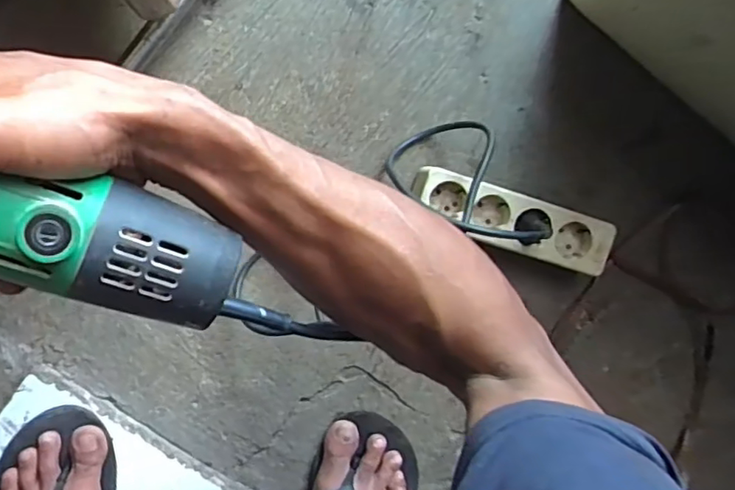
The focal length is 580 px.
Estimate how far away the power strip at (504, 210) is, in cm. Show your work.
Edge pixels: (411, 189), (609, 255)
Actual span ≈ 21.3 cm
Span in the image = √((609 − 411)² + (255 − 189)²) = 209 px
Depth = focal length × actual span / span in the image = 580 × 21.3 / 209 = 59.1 cm
